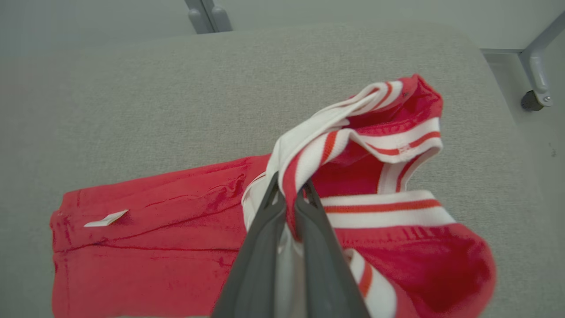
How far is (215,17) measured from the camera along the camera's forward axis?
1.973 ft

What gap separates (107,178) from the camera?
26.4 cm

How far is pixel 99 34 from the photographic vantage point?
2.150 feet

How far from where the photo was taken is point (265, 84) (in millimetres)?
299

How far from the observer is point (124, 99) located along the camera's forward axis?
310 mm

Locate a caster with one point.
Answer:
(534, 88)

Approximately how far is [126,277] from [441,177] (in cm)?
34.9

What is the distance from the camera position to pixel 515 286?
0.654 feet

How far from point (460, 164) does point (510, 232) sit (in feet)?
0.27

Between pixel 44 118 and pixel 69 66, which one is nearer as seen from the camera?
pixel 44 118

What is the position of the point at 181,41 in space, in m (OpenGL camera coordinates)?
(-0.168, 0.195, -0.359)

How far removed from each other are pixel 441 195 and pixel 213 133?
0.885ft

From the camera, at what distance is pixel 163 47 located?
0.36 meters

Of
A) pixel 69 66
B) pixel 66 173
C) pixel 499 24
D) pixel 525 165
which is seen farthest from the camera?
pixel 499 24

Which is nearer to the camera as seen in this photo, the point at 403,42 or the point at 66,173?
the point at 66,173

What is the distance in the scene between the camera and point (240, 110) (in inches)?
11.18

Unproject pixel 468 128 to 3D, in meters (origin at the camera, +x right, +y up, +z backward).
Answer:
(0.225, 0.036, -0.258)

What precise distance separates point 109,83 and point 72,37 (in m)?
0.60
